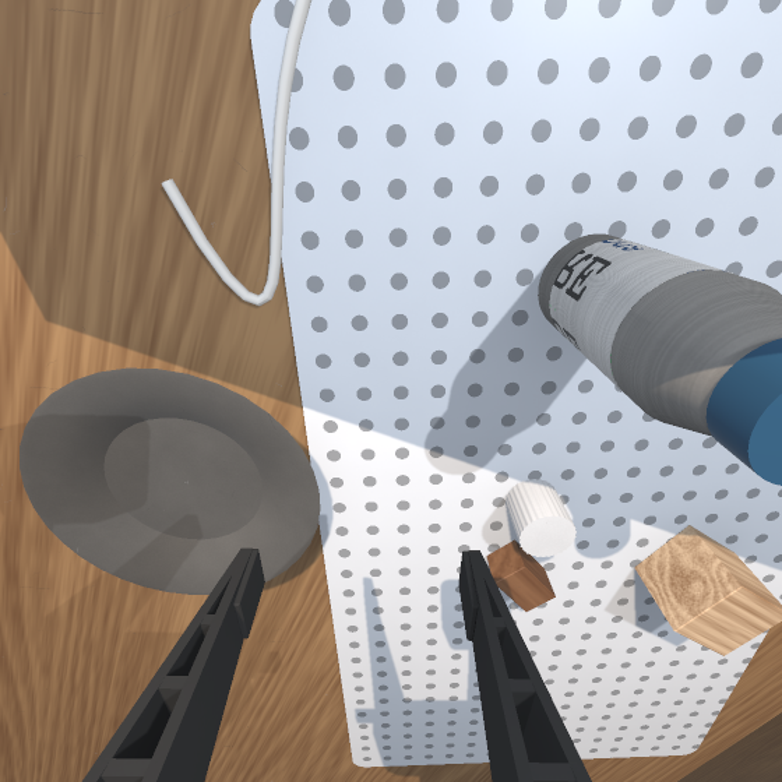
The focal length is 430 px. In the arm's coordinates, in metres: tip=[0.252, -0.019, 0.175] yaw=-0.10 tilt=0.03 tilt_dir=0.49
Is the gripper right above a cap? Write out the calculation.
Cap: pixel (539, 518)
Where the gripper would land: (369, 393)
Offset right in the image: about 0.083 m
Offset up in the image: about -0.055 m
Image right, in the arm's axes = (cos(yaw), sin(yaw)) = (cos(-0.10), sin(-0.10)) = (0.995, -0.100)
Image up, in the arm's axes = (-sin(yaw), cos(yaw)) = (0.100, 0.995)
Move = offset right * image right + offset up * image up = 0.083 * (0.995, -0.100) + (-0.055) * (0.100, 0.995) = (0.077, -0.063) m
Goal = tip + move = (0.252, -0.019) + (0.077, -0.063) = (0.329, -0.082) m
Distance to move = sqrt(0.077^2 + (-0.063)^2) = 0.099 m
Lined up (within 0.02 m)? 0.099 >= 0.02, so no
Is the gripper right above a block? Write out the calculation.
Block: pixel (520, 576)
Where the gripper would land: (369, 393)
Offset right in the image: about 0.083 m
Offset up in the image: about -0.105 m
Image right, in the arm's axes = (cos(yaw), sin(yaw)) = (cos(-0.10), sin(-0.10)) = (0.995, -0.100)
Image up, in the arm's axes = (-sin(yaw), cos(yaw)) = (0.100, 0.995)
Move = offset right * image right + offset up * image up = 0.083 * (0.995, -0.100) + (-0.105) * (0.100, 0.995) = (0.072, -0.113) m
Goal = tip + move = (0.252, -0.019) + (0.072, -0.113) = (0.324, -0.132) m
Distance to move = sqrt(0.072^2 + (-0.113)^2) = 0.134 m
Lined up (within 0.02 m)? 0.134 >= 0.02, so no
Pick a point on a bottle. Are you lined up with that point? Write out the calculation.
Bottle: pixel (676, 340)
Where the gripper would land: (369, 393)
Offset right in the image: about 0.078 m
Offset up in the image: about 0.060 m
Image right, in the arm's axes = (cos(yaw), sin(yaw)) = (cos(-0.10), sin(-0.10)) = (0.995, -0.100)
Image up, in the arm's axes = (-sin(yaw), cos(yaw)) = (0.100, 0.995)
Move = offset right * image right + offset up * image up = 0.078 * (0.995, -0.100) + 0.060 * (0.100, 0.995) = (0.084, 0.052) m
Goal = tip + move = (0.252, -0.019) + (0.084, 0.052) = (0.336, 0.033) m
Distance to move = sqrt(0.084^2 + 0.052^2) = 0.099 m
Lined up (within 0.02 m)? 0.099 >= 0.02, so no
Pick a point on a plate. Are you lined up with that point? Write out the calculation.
Plate: pixel (168, 478)
Where the gripper would land: (369, 393)
Offset right in the image: about -0.106 m
Offset up in the image: about -0.048 m
Image right, in the arm's axes = (cos(yaw), sin(yaw)) = (cos(-0.10), sin(-0.10)) = (0.995, -0.100)
Image up, in the arm's axes = (-sin(yaw), cos(yaw)) = (0.100, 0.995)
Move = offset right * image right + offset up * image up = -0.106 * (0.995, -0.100) + (-0.048) * (0.100, 0.995) = (-0.110, -0.037) m
Goal = tip + move = (0.252, -0.019) + (-0.110, -0.037) = (0.142, -0.056) m
Distance to move = sqrt((-0.110)^2 + (-0.037)^2) = 0.116 m
Lined up (within 0.02 m)? 0.116 >= 0.02, so no
